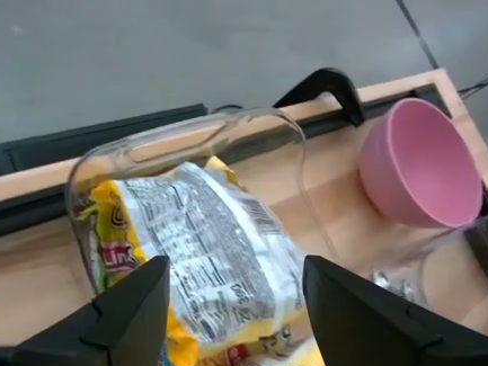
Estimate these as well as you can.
The yellow Maruchan ramen packet near (x=184, y=214), left of the hand or right of it? Answer: left
To get my fingers lined up with the pink bowl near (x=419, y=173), which way and how far do I move sideways? Answer: right: 0.251 m
